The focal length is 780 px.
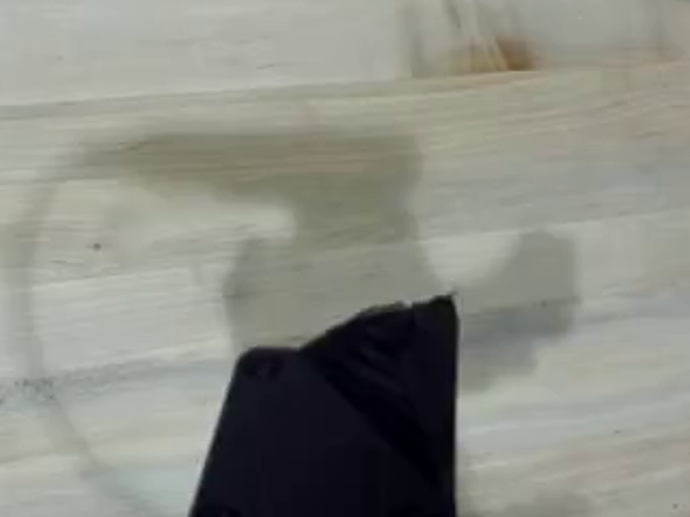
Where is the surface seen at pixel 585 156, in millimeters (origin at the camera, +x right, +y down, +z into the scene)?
(145, -62, 458)

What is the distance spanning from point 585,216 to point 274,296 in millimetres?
189

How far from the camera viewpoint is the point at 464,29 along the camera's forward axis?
0.44 m

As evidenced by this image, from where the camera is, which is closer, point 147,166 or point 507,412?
point 147,166

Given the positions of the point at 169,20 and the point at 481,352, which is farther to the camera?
the point at 481,352

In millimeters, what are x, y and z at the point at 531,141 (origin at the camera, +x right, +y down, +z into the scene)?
(110, -70, 454)

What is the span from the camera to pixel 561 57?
1.484ft

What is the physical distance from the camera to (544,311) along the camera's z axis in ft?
1.51

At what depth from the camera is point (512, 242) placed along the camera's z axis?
0.46 meters

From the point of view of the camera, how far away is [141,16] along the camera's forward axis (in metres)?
0.43

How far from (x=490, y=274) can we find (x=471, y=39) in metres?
0.14

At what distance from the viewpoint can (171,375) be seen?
0.44 m

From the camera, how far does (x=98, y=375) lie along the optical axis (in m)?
0.44

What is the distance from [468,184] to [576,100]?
3.29 inches

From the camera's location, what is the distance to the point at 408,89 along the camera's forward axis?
1.460 feet

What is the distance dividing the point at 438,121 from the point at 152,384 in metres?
0.21

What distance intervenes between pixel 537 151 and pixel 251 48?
0.17 meters

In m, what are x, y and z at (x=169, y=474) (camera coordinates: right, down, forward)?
(-0.094, 0.118, 0.447)

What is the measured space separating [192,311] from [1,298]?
0.09 m

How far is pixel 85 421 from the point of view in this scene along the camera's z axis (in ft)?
1.45
